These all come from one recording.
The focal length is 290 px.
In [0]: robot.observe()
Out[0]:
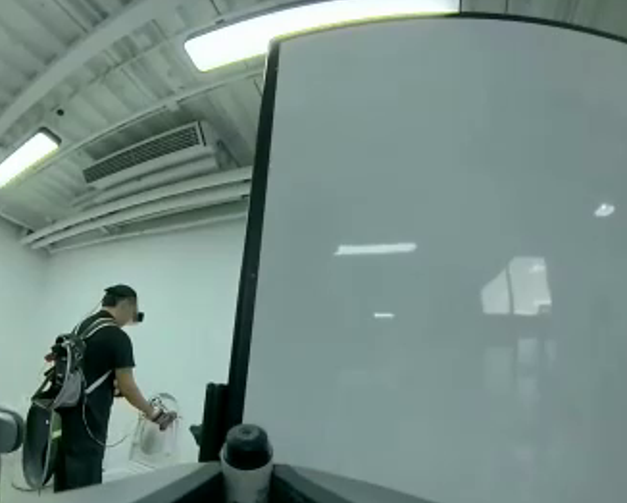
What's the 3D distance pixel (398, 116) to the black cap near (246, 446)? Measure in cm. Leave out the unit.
37.4
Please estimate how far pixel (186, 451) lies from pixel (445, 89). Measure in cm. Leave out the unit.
241.7
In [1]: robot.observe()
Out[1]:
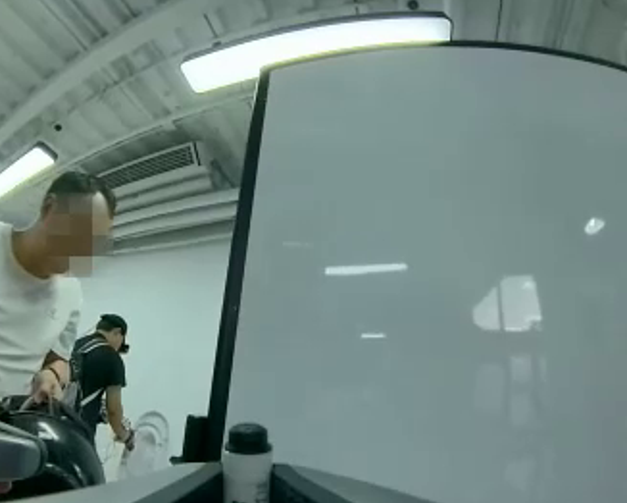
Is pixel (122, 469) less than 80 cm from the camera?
Nope
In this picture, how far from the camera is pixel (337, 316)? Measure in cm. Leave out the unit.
26.9
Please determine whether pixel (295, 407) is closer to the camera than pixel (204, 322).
Yep
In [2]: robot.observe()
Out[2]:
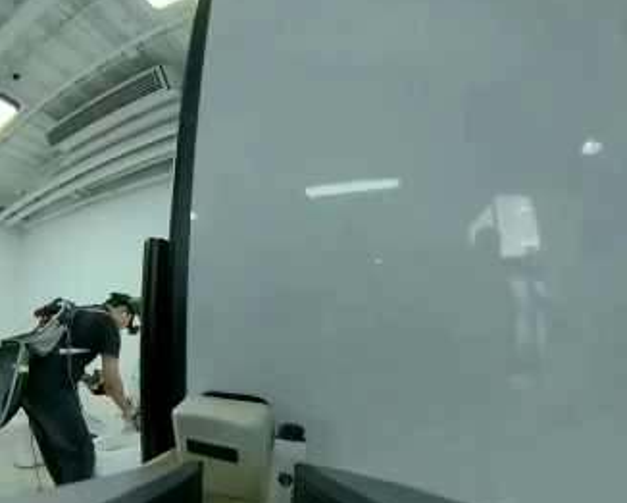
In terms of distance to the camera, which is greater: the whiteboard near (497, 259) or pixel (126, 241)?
pixel (126, 241)
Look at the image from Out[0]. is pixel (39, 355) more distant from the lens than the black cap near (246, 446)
Yep
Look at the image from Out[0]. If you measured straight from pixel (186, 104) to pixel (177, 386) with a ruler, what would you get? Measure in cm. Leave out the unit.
230.8
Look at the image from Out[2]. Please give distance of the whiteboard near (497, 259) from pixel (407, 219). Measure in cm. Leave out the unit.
6.2
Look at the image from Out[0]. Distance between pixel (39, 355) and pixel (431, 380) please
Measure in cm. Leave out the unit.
463.7
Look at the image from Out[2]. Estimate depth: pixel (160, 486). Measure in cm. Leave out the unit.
5.7
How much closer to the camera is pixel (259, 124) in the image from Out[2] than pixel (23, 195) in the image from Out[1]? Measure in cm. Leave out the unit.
218.9
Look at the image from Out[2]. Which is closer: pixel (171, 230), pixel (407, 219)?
pixel (407, 219)
